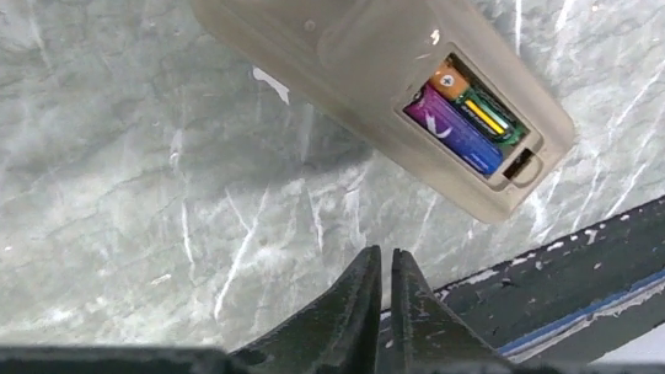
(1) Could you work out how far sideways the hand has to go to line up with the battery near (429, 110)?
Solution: About 12 mm to the right.
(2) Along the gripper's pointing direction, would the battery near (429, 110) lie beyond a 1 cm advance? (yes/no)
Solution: yes
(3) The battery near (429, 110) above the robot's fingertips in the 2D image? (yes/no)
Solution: Yes.
